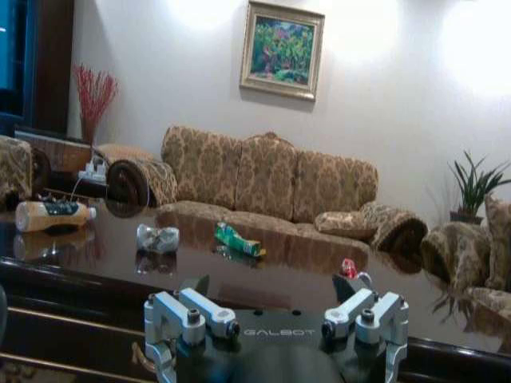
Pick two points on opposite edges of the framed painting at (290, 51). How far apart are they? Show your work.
Actual span ≈ 79.5 cm
Opposite edges: (244, 46), (320, 55)
Span in pixels = sqrt((320 - 244)^2 + (55 - 46)^2) = 77 px
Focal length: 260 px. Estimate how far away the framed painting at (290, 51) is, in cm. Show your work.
Depth = focal length * actual span / span in pixels = 260 * 79.5 / 77 = 268.4 cm
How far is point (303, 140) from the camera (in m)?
2.721
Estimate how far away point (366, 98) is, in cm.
268.1
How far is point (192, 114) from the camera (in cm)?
273.8
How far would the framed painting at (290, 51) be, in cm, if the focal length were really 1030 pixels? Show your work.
Depth = focal length * actual span / span in pixels = 1030 * 79.5 / 77 = 1063.4 cm
